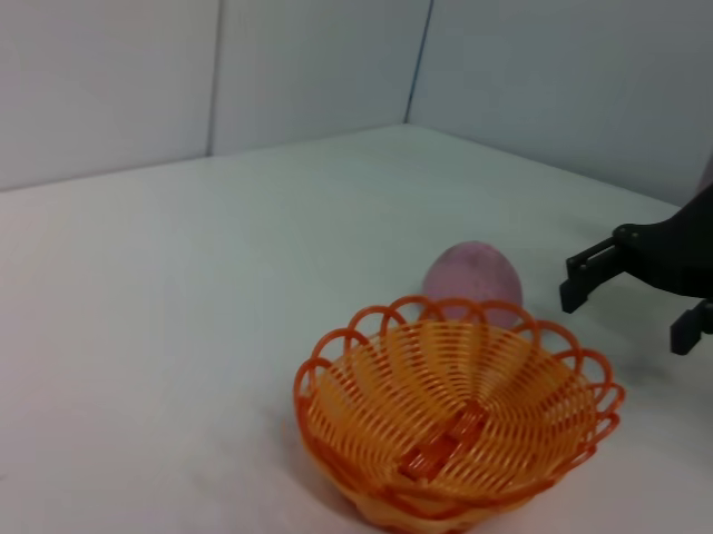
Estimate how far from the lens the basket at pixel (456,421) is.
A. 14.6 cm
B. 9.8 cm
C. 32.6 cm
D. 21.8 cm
C. 32.6 cm
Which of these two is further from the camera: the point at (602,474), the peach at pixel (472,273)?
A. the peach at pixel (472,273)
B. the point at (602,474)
A. the peach at pixel (472,273)
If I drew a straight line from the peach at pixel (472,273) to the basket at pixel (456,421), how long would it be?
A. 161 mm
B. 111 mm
B. 111 mm
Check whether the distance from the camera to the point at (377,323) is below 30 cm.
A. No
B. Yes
A. No
